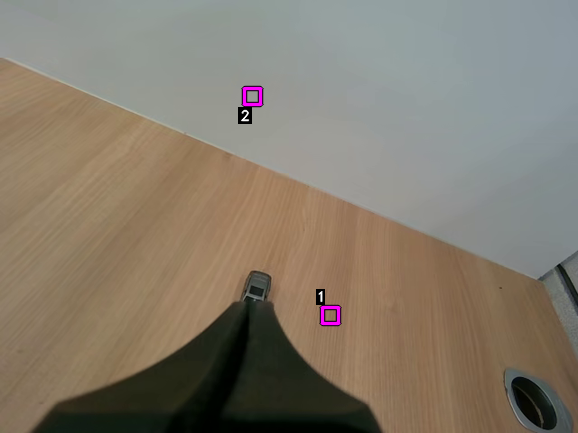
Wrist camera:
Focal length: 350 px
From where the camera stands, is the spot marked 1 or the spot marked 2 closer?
The spot marked 1.
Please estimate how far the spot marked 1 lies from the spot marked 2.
293 mm.
